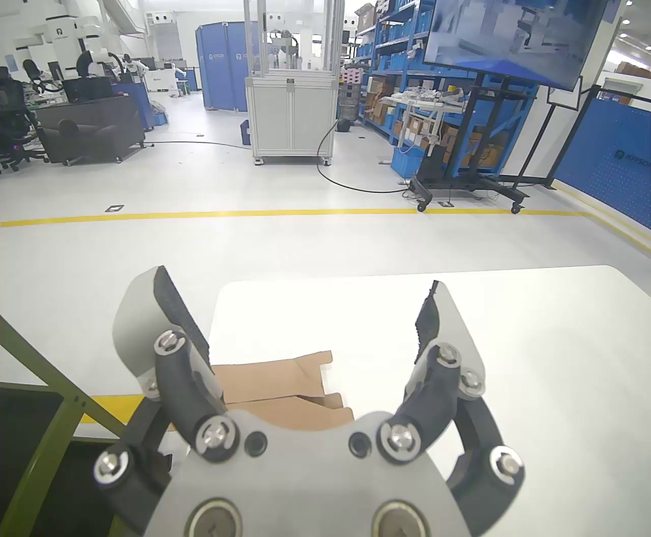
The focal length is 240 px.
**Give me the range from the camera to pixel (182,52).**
Approximately 454.9 centimetres.

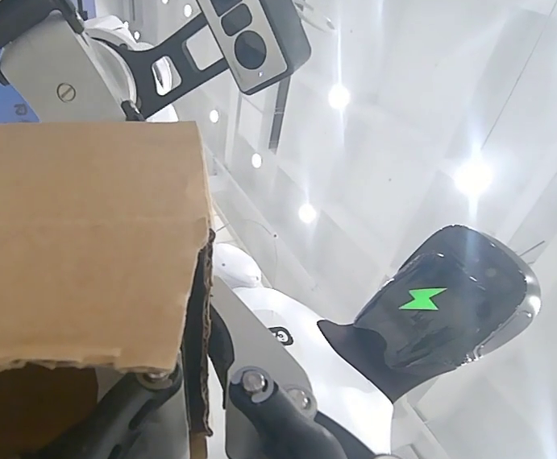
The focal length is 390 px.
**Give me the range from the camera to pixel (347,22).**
Approximately 496.8 centimetres.

